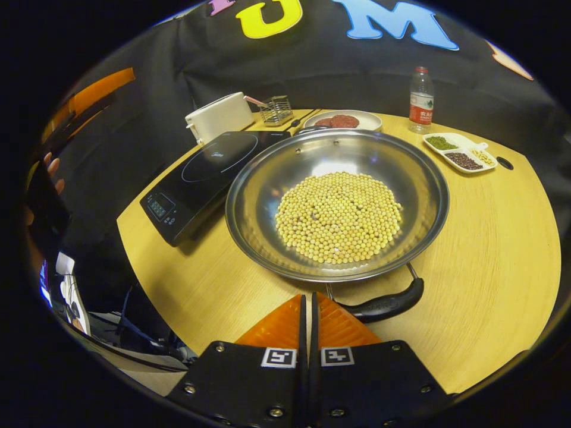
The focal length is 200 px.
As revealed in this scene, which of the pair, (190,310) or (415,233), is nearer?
(415,233)

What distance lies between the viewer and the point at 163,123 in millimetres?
840

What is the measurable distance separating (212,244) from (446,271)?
32.4 cm

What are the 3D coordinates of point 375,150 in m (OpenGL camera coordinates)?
(0.132, 0.110, -0.250)

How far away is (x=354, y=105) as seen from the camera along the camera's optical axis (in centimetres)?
51.0

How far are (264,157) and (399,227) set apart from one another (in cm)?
21.6

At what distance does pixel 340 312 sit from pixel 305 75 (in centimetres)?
73.4

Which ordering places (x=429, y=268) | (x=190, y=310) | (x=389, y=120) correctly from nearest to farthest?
1. (x=429, y=268)
2. (x=190, y=310)
3. (x=389, y=120)

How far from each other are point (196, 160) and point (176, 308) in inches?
13.78

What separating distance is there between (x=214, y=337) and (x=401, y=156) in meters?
0.36

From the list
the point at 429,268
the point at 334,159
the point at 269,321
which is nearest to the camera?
the point at 269,321

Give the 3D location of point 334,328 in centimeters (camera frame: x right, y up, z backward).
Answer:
(2.6, -7.3, -8.7)

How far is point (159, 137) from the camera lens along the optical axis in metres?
0.91

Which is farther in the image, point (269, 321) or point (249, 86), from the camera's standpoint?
point (249, 86)

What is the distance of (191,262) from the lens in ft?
0.86

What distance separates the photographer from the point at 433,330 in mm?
114

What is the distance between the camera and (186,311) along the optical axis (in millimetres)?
207

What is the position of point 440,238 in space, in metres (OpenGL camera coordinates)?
(0.197, -0.035, -0.183)

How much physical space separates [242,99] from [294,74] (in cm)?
21.4

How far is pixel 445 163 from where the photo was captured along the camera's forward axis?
268 mm

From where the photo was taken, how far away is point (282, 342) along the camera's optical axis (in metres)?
0.08

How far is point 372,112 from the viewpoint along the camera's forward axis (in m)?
0.50

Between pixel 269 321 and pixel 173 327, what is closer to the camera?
pixel 269 321
